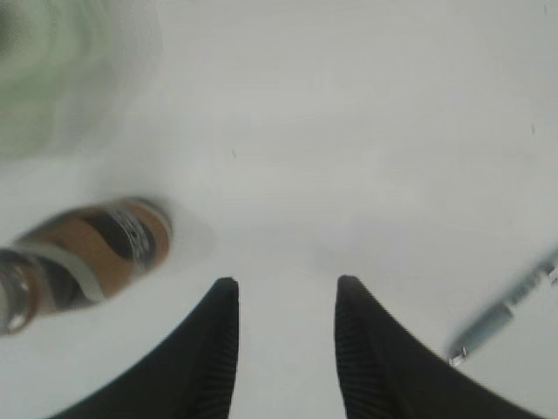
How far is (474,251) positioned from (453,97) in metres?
0.103

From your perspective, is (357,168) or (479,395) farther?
(357,168)

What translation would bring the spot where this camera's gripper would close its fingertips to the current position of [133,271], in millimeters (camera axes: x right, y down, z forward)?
(-83, 10, 119)

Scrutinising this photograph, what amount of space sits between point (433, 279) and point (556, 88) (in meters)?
0.147

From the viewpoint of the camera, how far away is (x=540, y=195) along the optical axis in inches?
11.11

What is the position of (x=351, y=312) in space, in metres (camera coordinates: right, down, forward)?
(0.016, 0.026, 0.097)

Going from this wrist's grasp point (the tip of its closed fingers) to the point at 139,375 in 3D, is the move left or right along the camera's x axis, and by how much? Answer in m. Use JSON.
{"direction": "left", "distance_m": 0.026}

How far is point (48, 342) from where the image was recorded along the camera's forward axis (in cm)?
31.3

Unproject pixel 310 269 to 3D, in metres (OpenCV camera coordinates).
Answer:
(0.022, 0.051, 0.296)

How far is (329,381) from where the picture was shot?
11.79 inches

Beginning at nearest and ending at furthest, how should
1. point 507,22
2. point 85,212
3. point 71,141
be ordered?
point 85,212, point 507,22, point 71,141

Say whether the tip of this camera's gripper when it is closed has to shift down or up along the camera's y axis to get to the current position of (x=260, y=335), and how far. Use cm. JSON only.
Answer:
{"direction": "down", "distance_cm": 6.7}

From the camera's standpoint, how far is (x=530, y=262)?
285 millimetres

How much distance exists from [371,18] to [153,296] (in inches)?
9.55

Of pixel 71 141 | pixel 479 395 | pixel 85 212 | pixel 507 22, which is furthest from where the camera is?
pixel 71 141

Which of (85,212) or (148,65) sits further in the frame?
(148,65)

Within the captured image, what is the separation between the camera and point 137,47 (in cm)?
30.1

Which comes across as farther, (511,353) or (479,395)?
(511,353)

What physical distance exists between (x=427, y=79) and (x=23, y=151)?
0.285m

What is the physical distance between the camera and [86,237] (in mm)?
221

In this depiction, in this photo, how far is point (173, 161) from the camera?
0.301 m

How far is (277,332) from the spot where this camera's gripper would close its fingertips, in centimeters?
19.1

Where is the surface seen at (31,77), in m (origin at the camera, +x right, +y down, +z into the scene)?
(-0.173, -0.082, 0.303)

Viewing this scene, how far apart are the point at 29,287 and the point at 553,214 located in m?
0.302

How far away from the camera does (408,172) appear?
0.288m

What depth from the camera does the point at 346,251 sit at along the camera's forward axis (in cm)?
29.4
